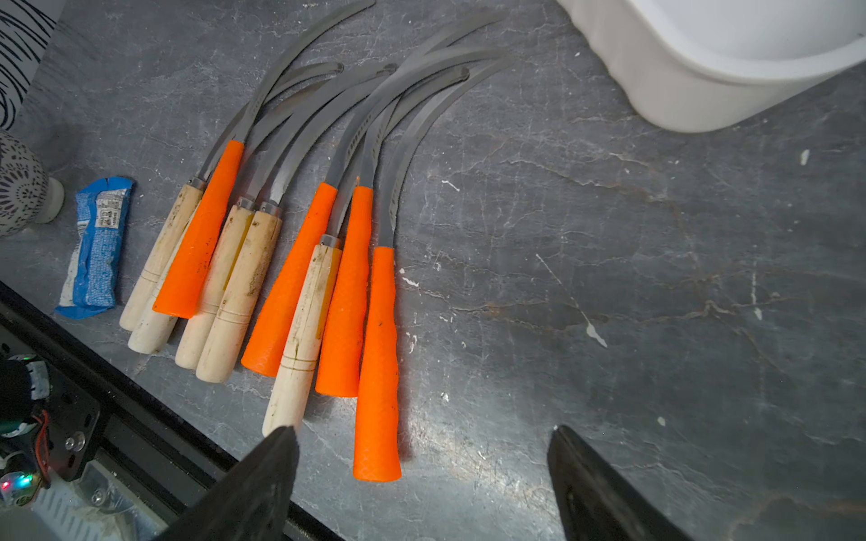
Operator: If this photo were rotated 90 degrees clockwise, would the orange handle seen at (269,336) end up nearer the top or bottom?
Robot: top
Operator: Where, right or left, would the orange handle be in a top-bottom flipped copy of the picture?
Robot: left
